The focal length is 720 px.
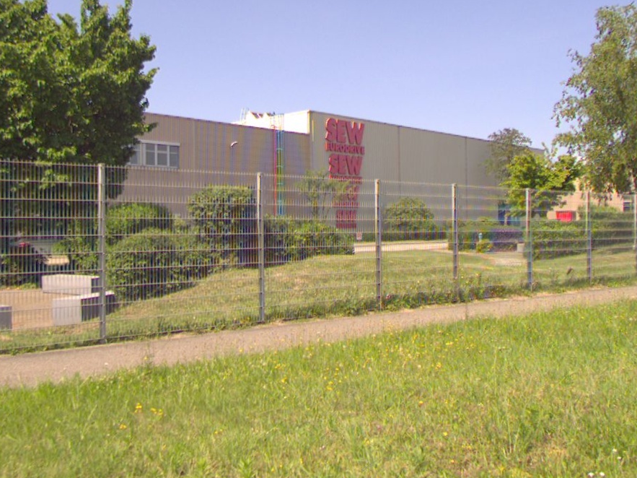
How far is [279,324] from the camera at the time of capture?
1008cm

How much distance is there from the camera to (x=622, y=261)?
71.2 feet

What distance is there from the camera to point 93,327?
991 cm

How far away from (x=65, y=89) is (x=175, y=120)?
35.3 meters

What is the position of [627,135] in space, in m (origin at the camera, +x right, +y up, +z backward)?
(9.98, 3.29, -24.89)

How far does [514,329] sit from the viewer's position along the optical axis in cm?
889

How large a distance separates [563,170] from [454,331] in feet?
109

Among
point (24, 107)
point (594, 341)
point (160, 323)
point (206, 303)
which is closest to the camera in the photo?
point (594, 341)

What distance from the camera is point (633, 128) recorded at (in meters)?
24.2

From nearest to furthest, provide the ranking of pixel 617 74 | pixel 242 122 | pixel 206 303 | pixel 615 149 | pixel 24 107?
pixel 206 303 → pixel 24 107 → pixel 617 74 → pixel 615 149 → pixel 242 122

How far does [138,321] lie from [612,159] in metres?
19.8

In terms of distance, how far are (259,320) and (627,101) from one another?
58.3 feet

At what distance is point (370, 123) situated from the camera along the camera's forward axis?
248 feet

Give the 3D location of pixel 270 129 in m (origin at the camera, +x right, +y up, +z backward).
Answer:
(-4.41, 9.37, -63.59)

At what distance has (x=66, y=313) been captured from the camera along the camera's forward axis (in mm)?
12059

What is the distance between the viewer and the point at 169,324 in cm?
912

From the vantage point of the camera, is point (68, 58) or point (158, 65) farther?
point (158, 65)

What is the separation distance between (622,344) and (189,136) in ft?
165

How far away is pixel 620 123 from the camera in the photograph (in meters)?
26.8

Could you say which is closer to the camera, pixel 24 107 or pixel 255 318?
pixel 255 318

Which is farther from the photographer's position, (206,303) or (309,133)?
(309,133)

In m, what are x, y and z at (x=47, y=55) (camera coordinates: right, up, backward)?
(-7.00, 4.56, -17.61)

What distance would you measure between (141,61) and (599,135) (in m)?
15.1
